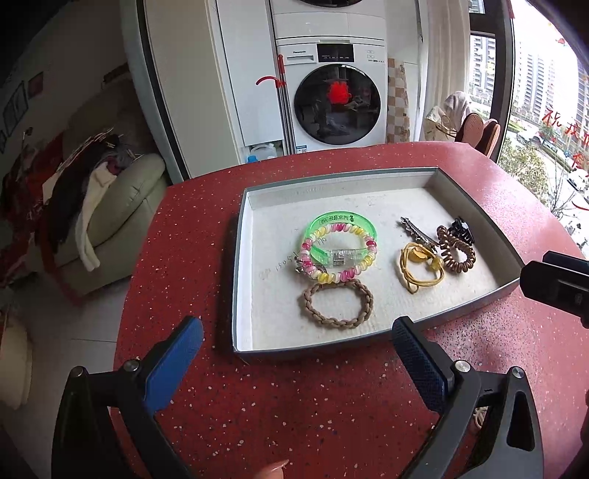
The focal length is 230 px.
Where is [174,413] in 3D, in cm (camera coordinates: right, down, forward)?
(-10.6, 14.0, 13.8)

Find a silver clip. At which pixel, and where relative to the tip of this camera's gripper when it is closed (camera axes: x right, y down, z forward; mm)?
[416, 230], offset (137, -60, 104)

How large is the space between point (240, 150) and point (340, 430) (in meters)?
1.161

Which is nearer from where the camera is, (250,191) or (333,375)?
(333,375)

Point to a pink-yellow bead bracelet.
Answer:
(316, 272)

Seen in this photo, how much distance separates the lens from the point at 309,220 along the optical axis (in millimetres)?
274

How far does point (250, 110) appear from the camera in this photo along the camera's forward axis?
1058mm

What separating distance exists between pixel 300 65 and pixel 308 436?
1.310m

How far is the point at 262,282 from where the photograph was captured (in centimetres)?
22.1

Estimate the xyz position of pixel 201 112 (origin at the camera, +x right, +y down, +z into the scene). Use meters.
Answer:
(-0.397, -0.582, 0.762)

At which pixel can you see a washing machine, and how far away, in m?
(335, 99), 1.020 m

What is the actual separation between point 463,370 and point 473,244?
230mm

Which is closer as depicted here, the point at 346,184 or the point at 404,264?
the point at 404,264

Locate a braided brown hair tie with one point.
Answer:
(337, 320)

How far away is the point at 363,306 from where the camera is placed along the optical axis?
0.188 meters

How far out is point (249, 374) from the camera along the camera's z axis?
0.534 feet

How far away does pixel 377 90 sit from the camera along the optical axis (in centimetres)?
99.0

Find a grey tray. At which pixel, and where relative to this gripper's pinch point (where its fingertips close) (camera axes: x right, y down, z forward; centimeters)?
(237, 258), offset (-5.4, -2.9, 7.4)

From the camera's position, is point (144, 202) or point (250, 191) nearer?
point (250, 191)

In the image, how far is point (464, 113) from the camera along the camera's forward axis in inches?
26.81

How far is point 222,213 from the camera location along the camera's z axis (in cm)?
31.6

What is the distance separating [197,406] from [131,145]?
1.231 meters

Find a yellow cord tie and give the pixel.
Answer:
(420, 279)
